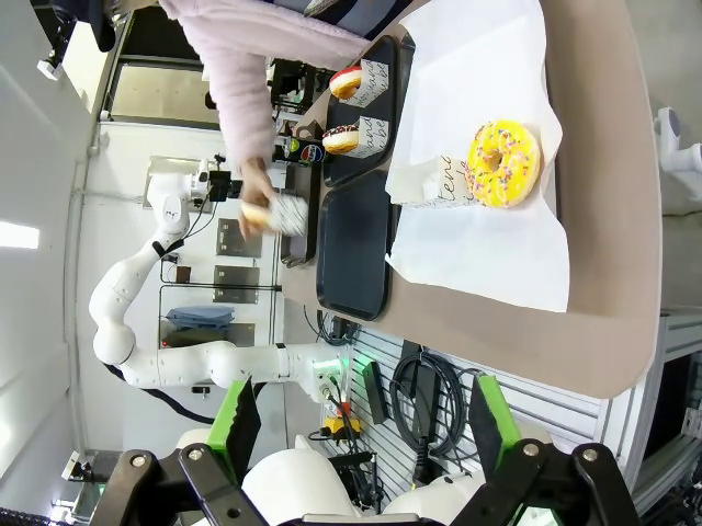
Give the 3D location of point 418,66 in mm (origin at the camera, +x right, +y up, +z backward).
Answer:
(106, 304, -521)

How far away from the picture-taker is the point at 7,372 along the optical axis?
220.1 centimetres

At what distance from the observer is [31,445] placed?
2.406 meters

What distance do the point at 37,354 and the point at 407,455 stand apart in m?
3.430

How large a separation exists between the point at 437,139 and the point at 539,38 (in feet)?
0.684

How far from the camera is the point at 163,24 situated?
357.0cm

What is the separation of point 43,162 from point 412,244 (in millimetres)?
3537

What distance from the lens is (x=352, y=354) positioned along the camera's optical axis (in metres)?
1.103

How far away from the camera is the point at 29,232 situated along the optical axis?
8.383 ft

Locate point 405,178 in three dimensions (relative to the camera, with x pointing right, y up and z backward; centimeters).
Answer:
(7.8, 12.7, -50.8)

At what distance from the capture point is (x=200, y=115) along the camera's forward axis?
3919 mm

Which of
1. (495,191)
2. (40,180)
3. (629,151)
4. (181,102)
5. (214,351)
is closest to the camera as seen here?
(629,151)

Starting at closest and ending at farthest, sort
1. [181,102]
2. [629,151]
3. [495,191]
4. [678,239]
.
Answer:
1. [629,151]
2. [495,191]
3. [678,239]
4. [181,102]

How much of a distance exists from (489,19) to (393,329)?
47.6cm

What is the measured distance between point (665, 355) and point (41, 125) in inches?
152.02

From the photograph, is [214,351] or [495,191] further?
[214,351]

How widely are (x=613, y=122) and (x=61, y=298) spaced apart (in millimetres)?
4223

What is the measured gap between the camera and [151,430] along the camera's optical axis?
369.4cm

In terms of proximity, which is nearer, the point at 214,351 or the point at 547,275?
the point at 547,275

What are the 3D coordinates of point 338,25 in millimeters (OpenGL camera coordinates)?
(-14, 515, -716)

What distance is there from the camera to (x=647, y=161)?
249 millimetres

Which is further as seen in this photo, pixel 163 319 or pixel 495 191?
pixel 163 319

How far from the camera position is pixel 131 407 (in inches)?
142.54
